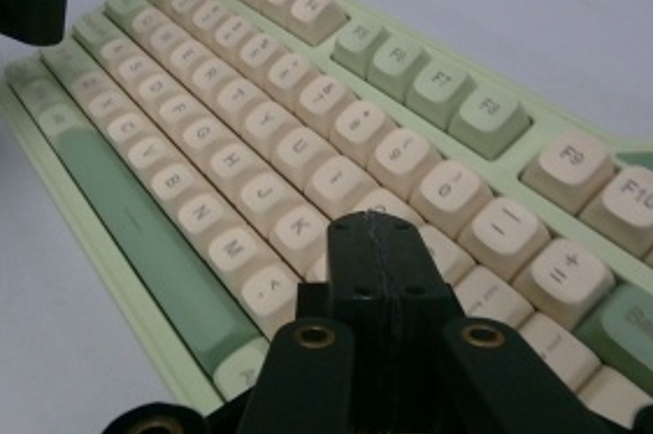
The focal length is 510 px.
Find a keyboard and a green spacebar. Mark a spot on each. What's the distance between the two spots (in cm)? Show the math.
Keyboard: at (238, 110), depth ≈ 18.2 cm
Green spacebar: at (207, 319), depth ≈ 14.2 cm
Gap across the image ≈ 6.8 cm
Depth gap = 18.2 − 14.2 = 4.0 cm
Total distance = √(gap across the image² + depth gap²) = √(6.8² + 4.0²) = 7.9 cm
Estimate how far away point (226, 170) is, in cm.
16.8
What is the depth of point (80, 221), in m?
0.18
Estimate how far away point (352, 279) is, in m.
0.08
